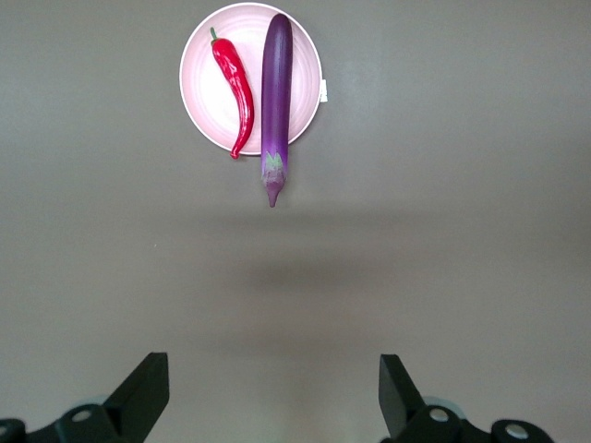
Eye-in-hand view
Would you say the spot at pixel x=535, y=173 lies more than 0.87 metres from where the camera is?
no
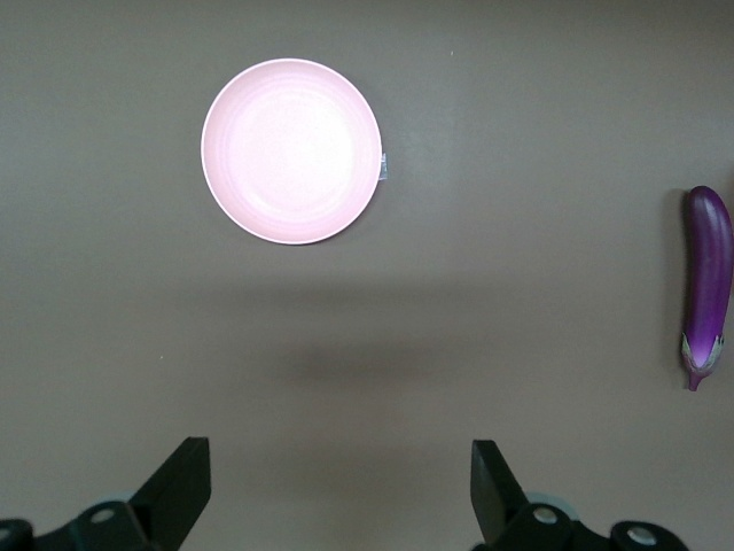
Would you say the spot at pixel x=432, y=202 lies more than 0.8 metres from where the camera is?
no
